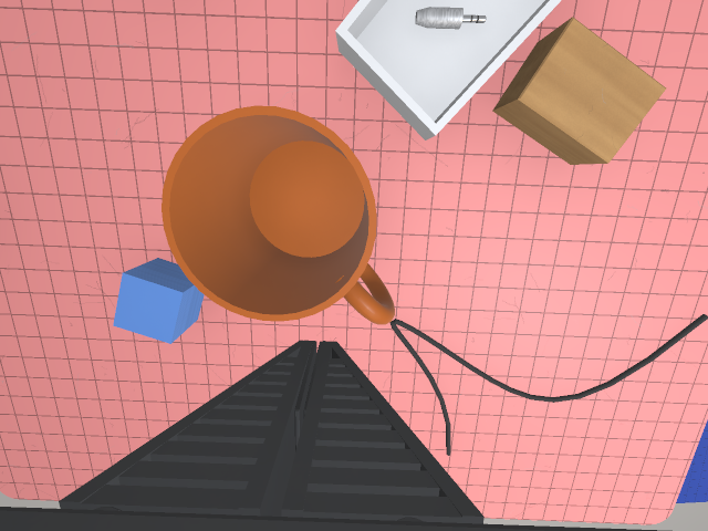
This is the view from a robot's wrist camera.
[request] If the end effector should aim straight at the mug, what in-plane move is needed?
[A] left by 4.6 centimetres / up by 2.7 centimetres
[B] left by 4.6 centimetres / down by 2.7 centimetres
[C] right by 4.6 centimetres / down by 2.7 centimetres
[D] right by 4.6 centimetres / up by 2.7 centimetres
[reply] A
[request] Say whether the plug is left of the gripper.
[A] Yes
[B] No
[reply] B
[request] Relative to my gripper, is point (705, 334) on the left or the right?
[A] left
[B] right
[reply] B
[request] In gripper coordinates, how is point (437, 68) offset from the fingertips?
[A] right by 5.9 centimetres / up by 11.7 centimetres / forward by 14.0 centimetres
[B] right by 5.9 centimetres / down by 11.7 centimetres / forward by 14.0 centimetres
[C] left by 5.9 centimetres / up by 11.7 centimetres / forward by 14.0 centimetres
[D] left by 5.9 centimetres / down by 11.7 centimetres / forward by 14.0 centimetres
[reply] A
[request] left/right + up/down from the tool axis to the block near (579, 95)
[A] right by 12.7 centimetres / down by 9.4 centimetres
[B] right by 12.7 centimetres / up by 9.4 centimetres
[C] left by 12.7 centimetres / down by 9.4 centimetres
[D] left by 12.7 centimetres / up by 9.4 centimetres
[reply] B
